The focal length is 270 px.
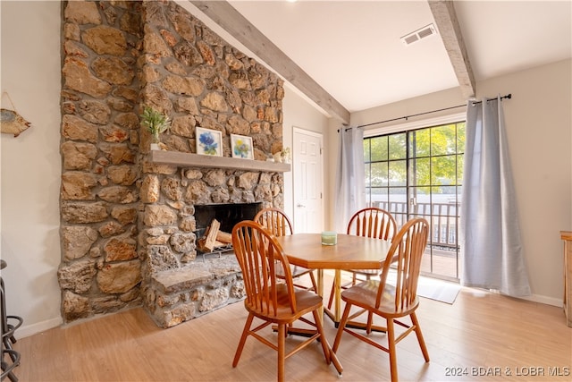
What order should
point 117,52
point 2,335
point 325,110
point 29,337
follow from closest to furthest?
point 2,335 < point 29,337 < point 117,52 < point 325,110

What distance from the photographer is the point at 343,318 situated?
70.2 inches

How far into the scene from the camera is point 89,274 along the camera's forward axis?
7.82ft

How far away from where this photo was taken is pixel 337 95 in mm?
3783

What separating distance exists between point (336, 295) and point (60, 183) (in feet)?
8.06

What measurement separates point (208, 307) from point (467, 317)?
232cm

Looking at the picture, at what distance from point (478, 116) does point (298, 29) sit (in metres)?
2.13

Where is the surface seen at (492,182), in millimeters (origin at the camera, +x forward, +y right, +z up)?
(2811, 2144, 83)

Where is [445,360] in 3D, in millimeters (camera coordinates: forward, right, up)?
(1782, 1048, -1116)

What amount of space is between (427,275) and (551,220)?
4.59 feet

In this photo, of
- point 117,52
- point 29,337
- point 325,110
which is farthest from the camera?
point 325,110

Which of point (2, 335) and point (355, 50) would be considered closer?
point (2, 335)

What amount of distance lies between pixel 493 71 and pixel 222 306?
11.9ft

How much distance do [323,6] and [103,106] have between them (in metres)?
2.18

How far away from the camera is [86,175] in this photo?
7.82ft

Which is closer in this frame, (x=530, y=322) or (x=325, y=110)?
(x=530, y=322)

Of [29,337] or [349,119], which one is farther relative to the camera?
[349,119]

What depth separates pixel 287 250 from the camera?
1812mm

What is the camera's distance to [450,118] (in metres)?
3.23

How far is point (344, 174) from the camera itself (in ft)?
13.4

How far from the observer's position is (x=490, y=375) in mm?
1646

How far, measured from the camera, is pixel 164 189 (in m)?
2.55

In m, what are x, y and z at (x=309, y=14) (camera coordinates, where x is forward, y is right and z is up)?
(2.54, 0.22, 1.65)
